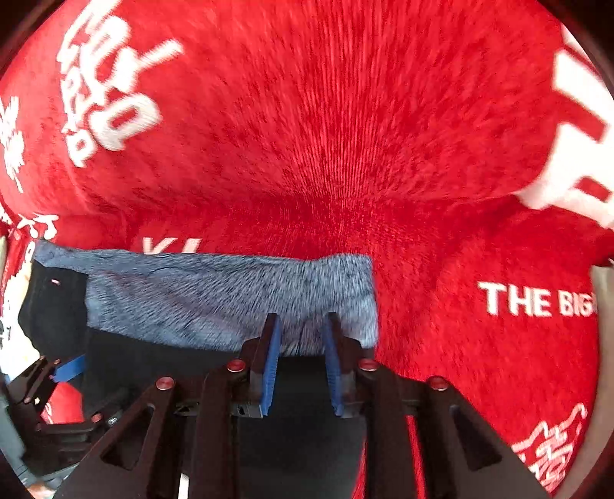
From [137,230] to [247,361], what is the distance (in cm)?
24.5

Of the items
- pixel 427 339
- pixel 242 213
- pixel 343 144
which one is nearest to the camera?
pixel 343 144

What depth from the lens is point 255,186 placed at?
0.538 ft

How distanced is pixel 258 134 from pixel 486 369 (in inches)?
9.29

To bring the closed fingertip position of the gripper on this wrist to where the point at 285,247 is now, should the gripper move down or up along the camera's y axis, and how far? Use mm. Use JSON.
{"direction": "up", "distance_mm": 47}

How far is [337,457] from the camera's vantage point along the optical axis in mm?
103

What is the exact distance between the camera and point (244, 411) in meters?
0.073

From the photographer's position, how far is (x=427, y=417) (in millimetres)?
60

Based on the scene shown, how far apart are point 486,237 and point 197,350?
24.9 cm

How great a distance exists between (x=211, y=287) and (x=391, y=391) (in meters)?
0.136

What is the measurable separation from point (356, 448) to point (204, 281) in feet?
0.502

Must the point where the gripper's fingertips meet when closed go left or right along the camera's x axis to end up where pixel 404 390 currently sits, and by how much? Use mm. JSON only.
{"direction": "right", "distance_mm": 37}

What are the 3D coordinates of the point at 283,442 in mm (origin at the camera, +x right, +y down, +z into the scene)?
(-12, 110, 112)

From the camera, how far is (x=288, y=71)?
0.256 feet

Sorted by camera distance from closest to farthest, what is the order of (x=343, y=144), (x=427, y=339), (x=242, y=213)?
(x=343, y=144), (x=427, y=339), (x=242, y=213)

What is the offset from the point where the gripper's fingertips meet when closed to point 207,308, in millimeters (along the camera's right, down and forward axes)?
(-67, -4, 22)

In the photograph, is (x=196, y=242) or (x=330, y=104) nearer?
(x=330, y=104)

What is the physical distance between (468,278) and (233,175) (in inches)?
7.89

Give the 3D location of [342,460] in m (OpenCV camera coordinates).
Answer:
(0.024, 0.118, 0.101)

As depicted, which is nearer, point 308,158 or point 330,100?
point 330,100

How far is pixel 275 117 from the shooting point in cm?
10.3

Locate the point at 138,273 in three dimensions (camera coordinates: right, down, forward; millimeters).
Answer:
(-154, 11, 183)

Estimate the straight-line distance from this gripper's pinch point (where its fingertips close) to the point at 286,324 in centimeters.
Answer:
1.3

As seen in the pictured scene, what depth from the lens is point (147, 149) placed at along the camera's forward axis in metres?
0.127

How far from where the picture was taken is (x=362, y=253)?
18.1 centimetres

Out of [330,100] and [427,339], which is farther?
[427,339]

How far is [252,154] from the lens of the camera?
0.131m
